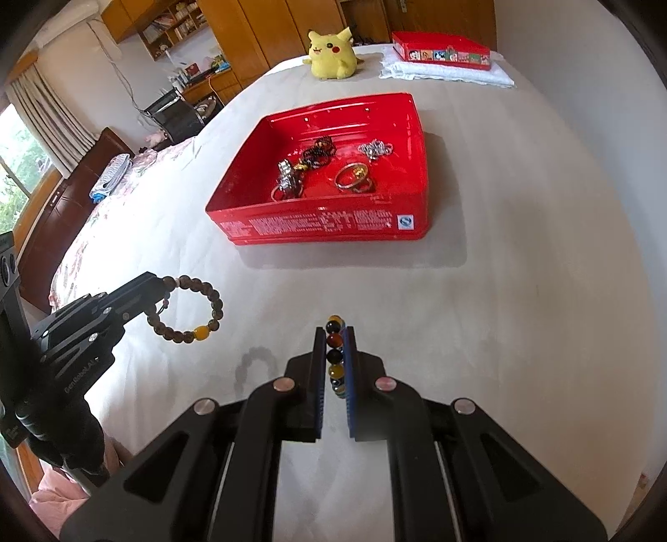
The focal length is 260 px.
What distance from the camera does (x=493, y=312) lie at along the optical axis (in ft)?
0.655

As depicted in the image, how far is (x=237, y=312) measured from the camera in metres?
0.271

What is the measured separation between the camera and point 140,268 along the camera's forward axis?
37.2 cm

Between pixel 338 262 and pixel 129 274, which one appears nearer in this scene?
pixel 338 262

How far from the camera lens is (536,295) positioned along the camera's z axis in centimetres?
19.2

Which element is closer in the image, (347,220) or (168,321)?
(347,220)

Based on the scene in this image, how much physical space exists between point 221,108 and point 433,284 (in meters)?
2.764

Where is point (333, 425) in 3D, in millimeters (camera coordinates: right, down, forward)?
(-1, 129, 191)

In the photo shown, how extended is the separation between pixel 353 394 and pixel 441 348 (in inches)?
6.12

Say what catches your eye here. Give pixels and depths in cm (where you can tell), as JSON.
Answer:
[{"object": "multicoloured bead bracelet", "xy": [334, 355]}, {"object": "red tin lid", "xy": [441, 50]}, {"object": "yellow Pikachu plush", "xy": [331, 50]}, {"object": "open red tin", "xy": [325, 227], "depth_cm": 26.1}]

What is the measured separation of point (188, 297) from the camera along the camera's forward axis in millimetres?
302

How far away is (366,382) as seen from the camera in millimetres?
76

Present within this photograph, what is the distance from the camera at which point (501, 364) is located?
0.579ft

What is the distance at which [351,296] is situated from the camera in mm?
245

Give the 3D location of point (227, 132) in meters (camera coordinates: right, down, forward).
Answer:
(-0.268, -0.354, 0.533)

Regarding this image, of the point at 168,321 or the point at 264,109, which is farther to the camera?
the point at 264,109

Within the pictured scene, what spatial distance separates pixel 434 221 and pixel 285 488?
30.9cm

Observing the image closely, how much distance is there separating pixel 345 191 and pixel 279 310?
169 millimetres
